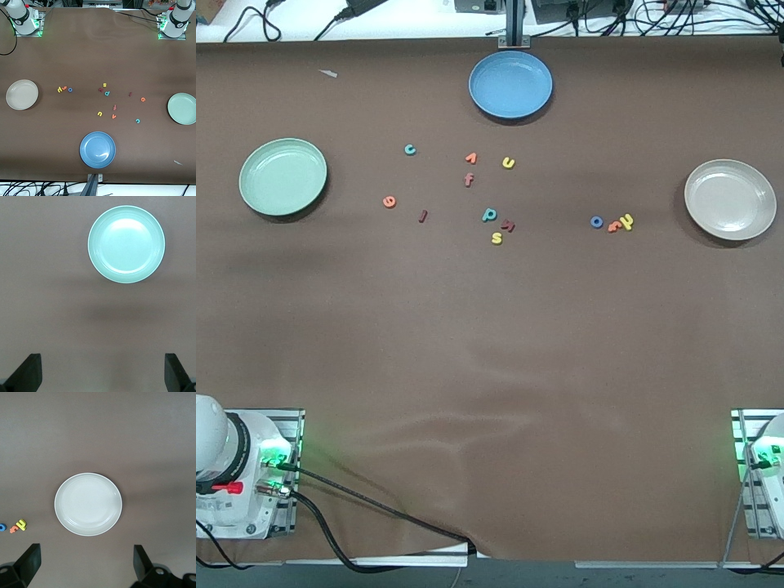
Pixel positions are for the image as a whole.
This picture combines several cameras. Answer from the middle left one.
Is the green plate at (126, 244) higher or lower than the gripper's aim point in the wrist camera, and by what distance?
0.119m up.
Operator question: is the green plate at (126, 244) on the right of the gripper?
Yes.
How much reach is still needed along the approach axis to get level with the green plate at (126, 244)?
About 0.402m.
